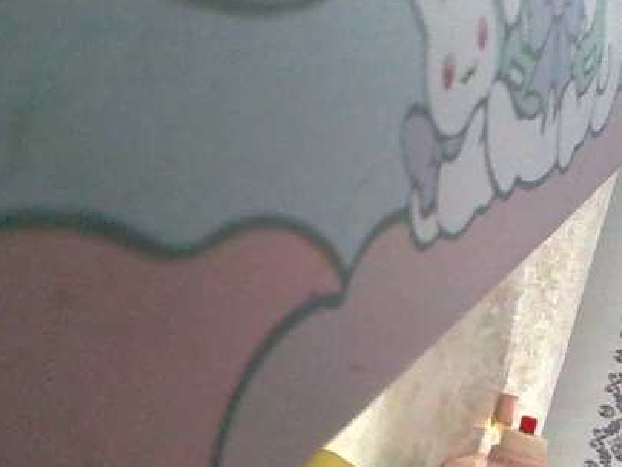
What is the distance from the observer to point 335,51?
1.87 inches

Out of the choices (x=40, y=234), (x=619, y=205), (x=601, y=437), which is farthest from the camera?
(x=619, y=205)

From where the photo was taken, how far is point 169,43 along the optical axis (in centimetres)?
3.8

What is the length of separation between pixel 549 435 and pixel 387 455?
468 mm

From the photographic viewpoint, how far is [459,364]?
1.064 ft

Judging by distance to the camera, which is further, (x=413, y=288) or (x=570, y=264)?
(x=570, y=264)

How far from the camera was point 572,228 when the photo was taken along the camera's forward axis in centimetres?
50.0

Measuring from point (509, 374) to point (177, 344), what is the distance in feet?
1.377

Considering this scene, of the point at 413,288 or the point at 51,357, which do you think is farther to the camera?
the point at 413,288

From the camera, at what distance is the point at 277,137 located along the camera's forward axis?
45mm

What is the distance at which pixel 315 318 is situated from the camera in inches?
2.10

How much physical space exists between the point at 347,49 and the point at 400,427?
24.6cm

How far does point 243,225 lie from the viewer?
0.148ft

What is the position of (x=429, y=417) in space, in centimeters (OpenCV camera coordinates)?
(5.9, 9.2, 30.1)

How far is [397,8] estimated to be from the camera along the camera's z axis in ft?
0.170

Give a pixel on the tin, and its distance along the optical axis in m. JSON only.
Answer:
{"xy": [169, 123], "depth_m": 0.039}

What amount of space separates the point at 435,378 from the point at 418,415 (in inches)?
0.80

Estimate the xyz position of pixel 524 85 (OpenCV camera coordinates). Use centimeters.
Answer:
(2.6, -1.8, 7.5)
